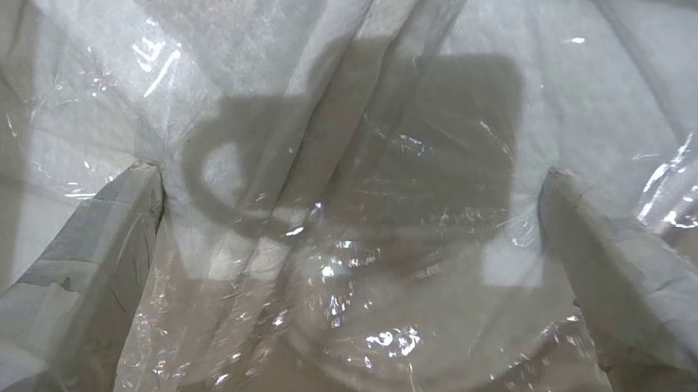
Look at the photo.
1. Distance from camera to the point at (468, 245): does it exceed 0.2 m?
yes
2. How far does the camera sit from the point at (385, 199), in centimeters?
22.9
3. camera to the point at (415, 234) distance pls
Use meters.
0.241
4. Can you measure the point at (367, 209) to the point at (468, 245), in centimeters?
5.5
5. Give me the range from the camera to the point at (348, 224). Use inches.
9.1
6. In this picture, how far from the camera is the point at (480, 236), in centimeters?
24.6
